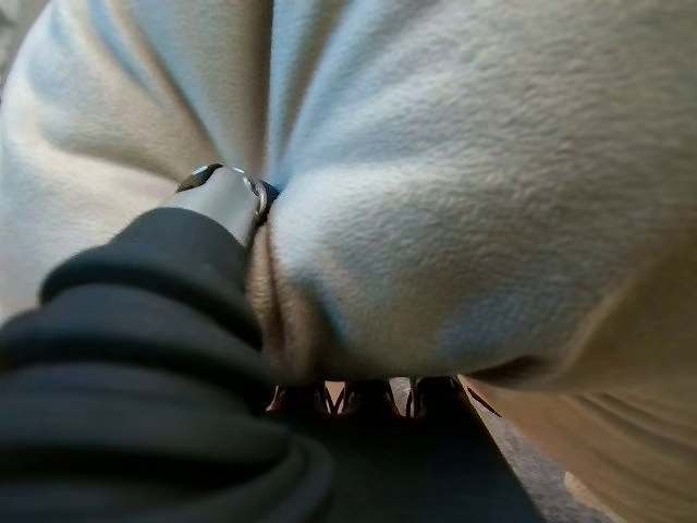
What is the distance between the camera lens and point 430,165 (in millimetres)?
64

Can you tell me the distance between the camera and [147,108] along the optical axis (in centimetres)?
10.0

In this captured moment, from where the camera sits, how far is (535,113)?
5.8cm

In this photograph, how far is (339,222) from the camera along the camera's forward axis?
7.1 cm

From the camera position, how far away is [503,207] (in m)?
0.061

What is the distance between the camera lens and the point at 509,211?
0.201ft

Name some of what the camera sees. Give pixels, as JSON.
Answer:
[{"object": "fabric", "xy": [456, 219]}]
